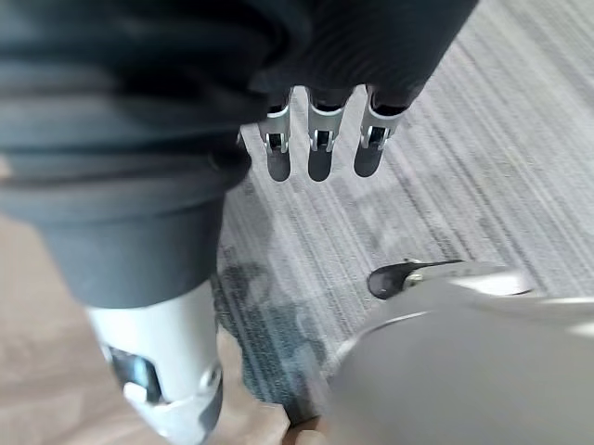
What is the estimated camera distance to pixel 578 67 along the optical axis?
513mm

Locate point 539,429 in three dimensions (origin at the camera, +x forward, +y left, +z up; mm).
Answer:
(102, -93, -73)

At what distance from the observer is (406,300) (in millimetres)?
192

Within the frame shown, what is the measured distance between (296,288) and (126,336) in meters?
0.497

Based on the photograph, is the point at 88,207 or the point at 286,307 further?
the point at 286,307

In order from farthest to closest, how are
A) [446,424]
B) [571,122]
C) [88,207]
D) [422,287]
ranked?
[571,122] → [422,287] → [446,424] → [88,207]

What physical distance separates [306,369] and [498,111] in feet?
2.003

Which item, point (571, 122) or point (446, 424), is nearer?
point (446, 424)

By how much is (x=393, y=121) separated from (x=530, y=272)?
51.7 cm

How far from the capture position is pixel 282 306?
54.8cm

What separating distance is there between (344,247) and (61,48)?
0.528 metres

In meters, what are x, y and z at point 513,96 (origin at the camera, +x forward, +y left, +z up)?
(0.532, -0.427, 0.262)

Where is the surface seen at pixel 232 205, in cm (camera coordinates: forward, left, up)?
(59.7, 12.4, 6.0)

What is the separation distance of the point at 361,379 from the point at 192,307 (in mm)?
142

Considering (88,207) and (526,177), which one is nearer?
(88,207)

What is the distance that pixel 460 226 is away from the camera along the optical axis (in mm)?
514

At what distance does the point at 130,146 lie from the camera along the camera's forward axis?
46 mm

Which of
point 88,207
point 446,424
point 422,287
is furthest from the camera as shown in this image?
point 422,287

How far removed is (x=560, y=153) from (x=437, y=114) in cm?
22.5

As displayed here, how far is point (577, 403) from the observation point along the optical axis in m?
0.100

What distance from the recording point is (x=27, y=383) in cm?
17.5

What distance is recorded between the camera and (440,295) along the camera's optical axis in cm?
18.1

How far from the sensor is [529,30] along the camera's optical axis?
0.541m
